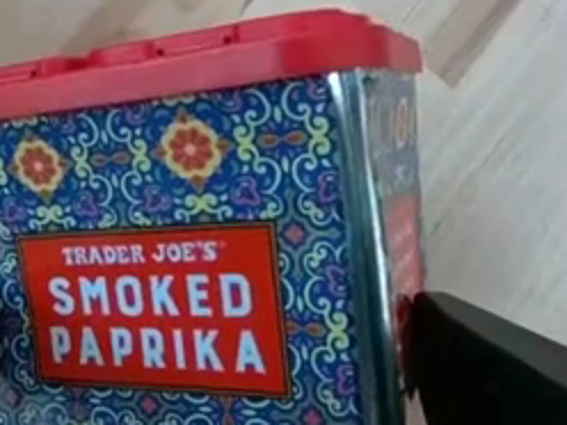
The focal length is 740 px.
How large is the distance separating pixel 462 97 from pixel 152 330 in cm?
7.7

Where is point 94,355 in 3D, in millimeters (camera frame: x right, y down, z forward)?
(-24, 18, 92)

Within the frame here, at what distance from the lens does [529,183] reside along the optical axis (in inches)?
5.71

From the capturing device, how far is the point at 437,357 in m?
0.103

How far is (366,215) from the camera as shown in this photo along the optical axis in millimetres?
84

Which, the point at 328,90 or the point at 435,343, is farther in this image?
the point at 435,343

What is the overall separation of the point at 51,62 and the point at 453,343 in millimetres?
62

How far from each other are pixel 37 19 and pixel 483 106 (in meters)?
0.080

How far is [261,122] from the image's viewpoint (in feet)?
0.272

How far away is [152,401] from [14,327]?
2.1cm

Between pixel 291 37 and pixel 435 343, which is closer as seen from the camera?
pixel 291 37

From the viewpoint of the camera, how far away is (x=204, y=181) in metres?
0.085

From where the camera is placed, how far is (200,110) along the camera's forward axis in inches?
3.32

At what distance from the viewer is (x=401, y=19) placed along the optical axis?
135 mm

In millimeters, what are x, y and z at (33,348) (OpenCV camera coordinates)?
(-33, 18, 94)

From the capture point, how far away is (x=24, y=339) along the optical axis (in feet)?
0.310

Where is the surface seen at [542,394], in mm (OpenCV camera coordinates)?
(26, 19, 83)

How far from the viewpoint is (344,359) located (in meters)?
0.085

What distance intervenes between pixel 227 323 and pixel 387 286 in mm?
19
